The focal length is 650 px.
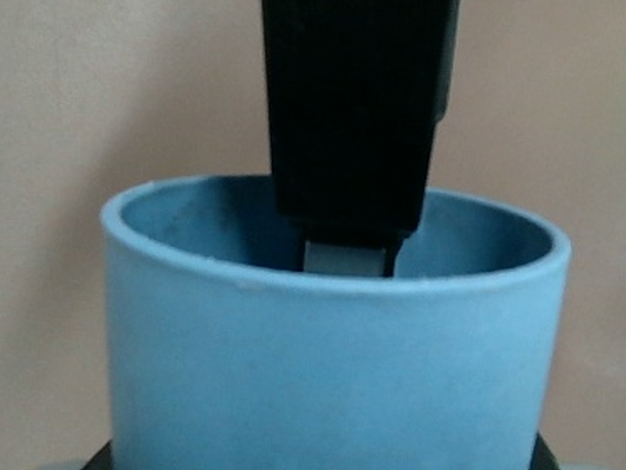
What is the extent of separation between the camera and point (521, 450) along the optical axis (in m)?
0.10

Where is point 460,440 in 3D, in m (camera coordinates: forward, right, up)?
(0.089, 0.020, -0.028)

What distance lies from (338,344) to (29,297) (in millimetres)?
377

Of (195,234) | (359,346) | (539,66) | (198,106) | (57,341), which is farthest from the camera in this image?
(539,66)

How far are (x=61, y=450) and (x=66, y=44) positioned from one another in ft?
0.83

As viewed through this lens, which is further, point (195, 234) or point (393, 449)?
point (195, 234)

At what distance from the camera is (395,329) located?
7.9 cm

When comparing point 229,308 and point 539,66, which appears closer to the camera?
point 229,308

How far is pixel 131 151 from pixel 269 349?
37.7 centimetres

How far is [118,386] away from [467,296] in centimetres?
5.3

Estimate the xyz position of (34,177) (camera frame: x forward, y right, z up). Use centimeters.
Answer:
(41.6, -17.1, 3.6)

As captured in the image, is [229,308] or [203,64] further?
[203,64]

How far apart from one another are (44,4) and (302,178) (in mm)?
380

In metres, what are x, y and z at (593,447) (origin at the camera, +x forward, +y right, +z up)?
(0.529, 0.232, -0.176)

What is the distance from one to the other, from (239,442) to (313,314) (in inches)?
0.80

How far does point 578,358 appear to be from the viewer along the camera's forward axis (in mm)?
530

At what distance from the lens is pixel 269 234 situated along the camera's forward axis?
0.14 m

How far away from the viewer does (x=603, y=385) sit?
53.6 centimetres

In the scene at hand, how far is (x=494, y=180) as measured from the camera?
1.685 feet

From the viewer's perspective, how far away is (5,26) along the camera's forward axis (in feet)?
1.36

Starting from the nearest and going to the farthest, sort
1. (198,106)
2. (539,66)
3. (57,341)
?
(57,341), (198,106), (539,66)

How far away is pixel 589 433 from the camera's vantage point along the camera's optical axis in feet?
1.74

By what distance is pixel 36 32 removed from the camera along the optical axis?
0.42 m
